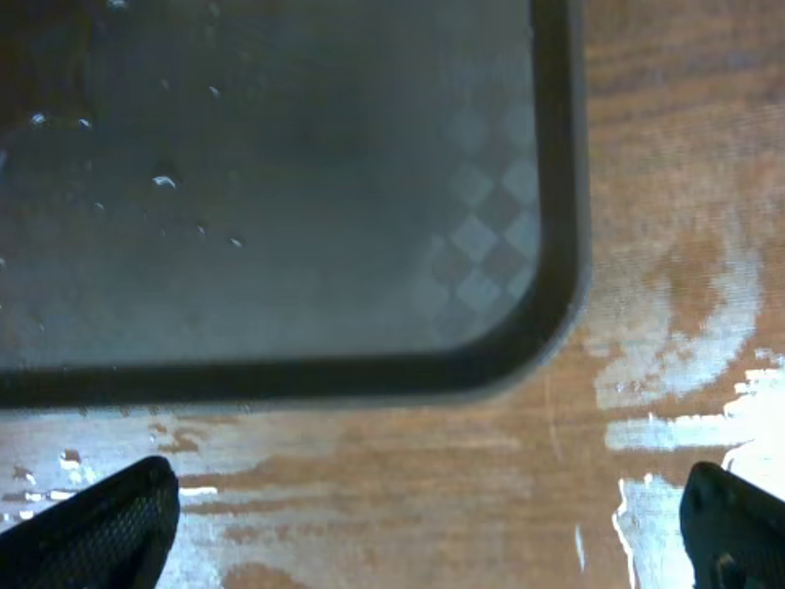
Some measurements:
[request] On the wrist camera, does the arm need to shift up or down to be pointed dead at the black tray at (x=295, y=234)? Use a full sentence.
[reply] From the wrist cam's viewpoint, getting the tool on the black tray means going up.
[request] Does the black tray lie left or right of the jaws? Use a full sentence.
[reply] The side of the gripper that the black tray is on is the left.
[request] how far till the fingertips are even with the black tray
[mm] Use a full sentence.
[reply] The axial distance from the jaws to the black tray is 106 millimetres.
